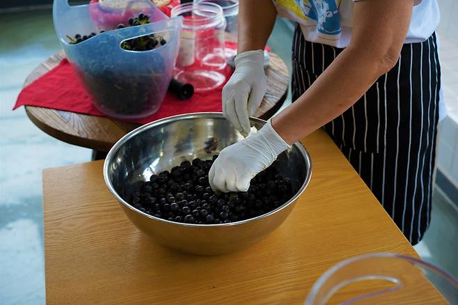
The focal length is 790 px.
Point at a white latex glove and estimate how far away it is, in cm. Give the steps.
Pixel: (245, 90)
Endpoints: (236, 128), (254, 51)
Span in the image = √((254 - 236)² + (128 - 51)²) = 79 px
True span ≈ 16.3 cm
Distance = focal length · true span / span in the image = 790 · 16.3 / 79 = 163.0 cm
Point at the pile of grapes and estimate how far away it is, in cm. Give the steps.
Pixel: (203, 201)
Endpoints: (132, 196), (292, 194)
Span in the image = √((292 - 132)² + (196 - 194)²) = 160 px
True span ≈ 28.5 cm
Distance = focal length · true span / span in the image = 790 · 28.5 / 160 = 140.7 cm
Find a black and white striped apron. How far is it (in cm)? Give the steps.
Pixel: (388, 127)
Endpoints: (298, 26), (427, 225)
Span in the image = √((427 - 298)² + (225 - 26)²) = 237 px
True span ≈ 50.2 cm
Distance = focal length · true span / span in the image = 790 · 50.2 / 237 = 167.3 cm
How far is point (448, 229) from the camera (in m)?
2.299
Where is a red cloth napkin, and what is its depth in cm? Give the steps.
Pixel: (80, 102)
Endpoints: (21, 92), (220, 100)
Span in the image = √((220 - 21)² + (100 - 92)²) = 199 px
True span ≈ 46.6 cm
Distance = focal length · true span / span in the image = 790 · 46.6 / 199 = 185.0 cm
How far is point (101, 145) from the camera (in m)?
1.716
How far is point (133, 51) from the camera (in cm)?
172.9
